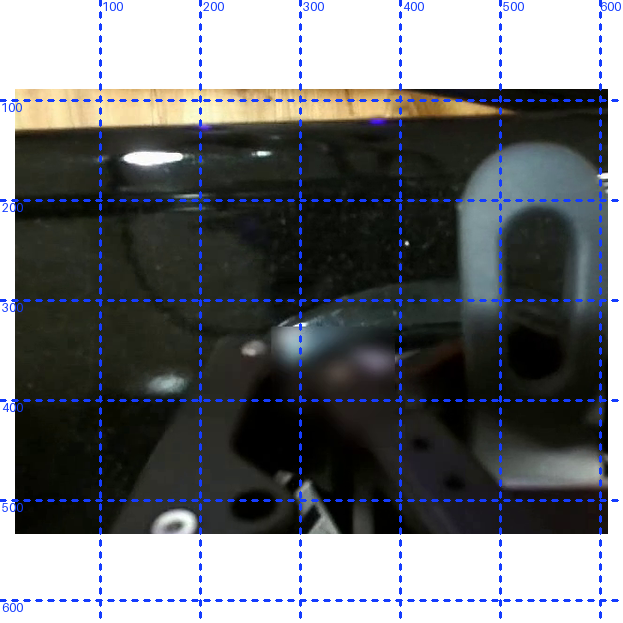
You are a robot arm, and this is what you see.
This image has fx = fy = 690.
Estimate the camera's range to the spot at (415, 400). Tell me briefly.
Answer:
About 0.124 metres from the camera.
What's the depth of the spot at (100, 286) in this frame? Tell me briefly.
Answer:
Looks like 0.240 metres.
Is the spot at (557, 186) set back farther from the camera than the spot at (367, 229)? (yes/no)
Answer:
No.
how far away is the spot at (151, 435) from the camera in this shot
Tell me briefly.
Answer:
0.247 metres or so.
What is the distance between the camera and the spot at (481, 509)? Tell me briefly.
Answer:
The spot at (481, 509) sits about 0.081 metres away.
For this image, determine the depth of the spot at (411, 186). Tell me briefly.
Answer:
Somewhere near 0.235 metres.
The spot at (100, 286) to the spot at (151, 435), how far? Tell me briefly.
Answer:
Around 0.054 metres.
